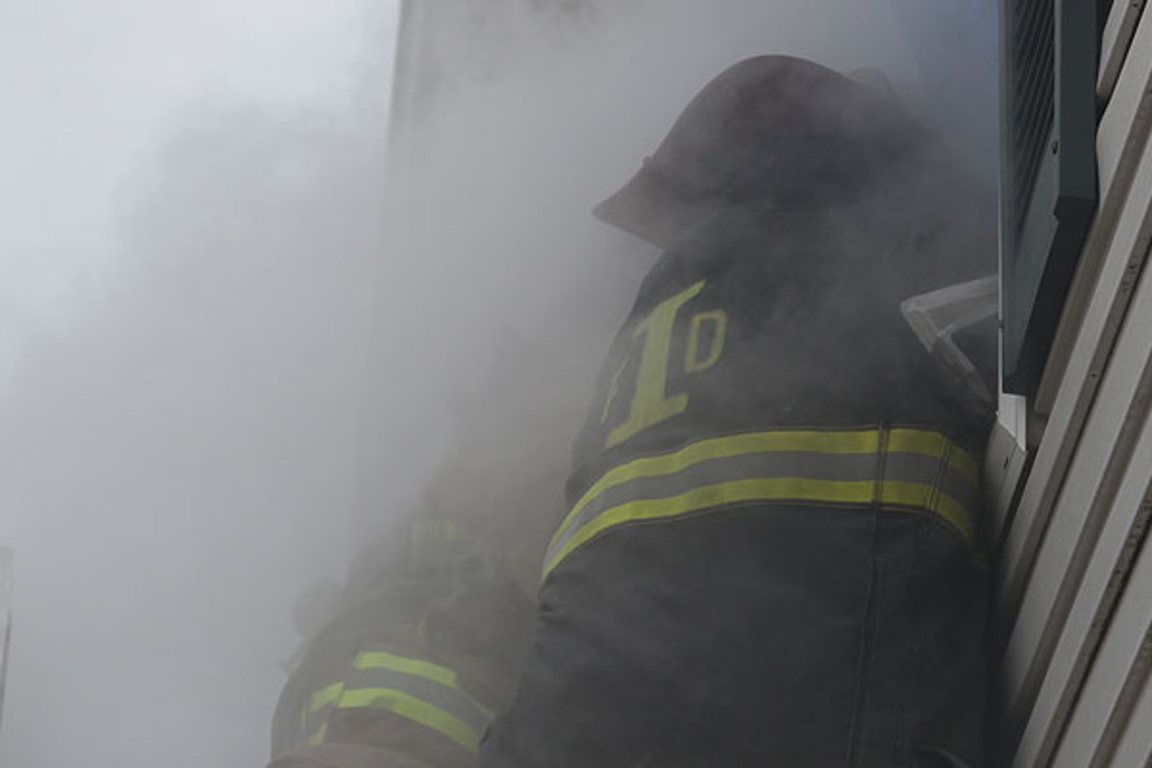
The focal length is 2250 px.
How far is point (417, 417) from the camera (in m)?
3.28
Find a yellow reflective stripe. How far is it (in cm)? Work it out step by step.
Position in the image: (770, 494)
Edge pixels: (544, 567), (962, 505)
Size in pixels = √((962 - 544)² + (567 - 505)²) = 423 px
Actual size ≈ 42.1 cm
Distance = focal length · actual size / size in pixels = 2250 · 42.1 / 423 = 223.9 cm
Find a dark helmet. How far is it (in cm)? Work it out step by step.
Position in the image: (763, 148)
Edge pixels: (594, 210), (897, 106)
Size in pixels = √((897 - 594)² + (210 - 106)²) = 320 px
Actual size ≈ 37.7 cm
Distance = focal length · actual size / size in pixels = 2250 · 37.7 / 320 = 265.1 cm
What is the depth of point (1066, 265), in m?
2.09
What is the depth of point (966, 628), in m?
2.23
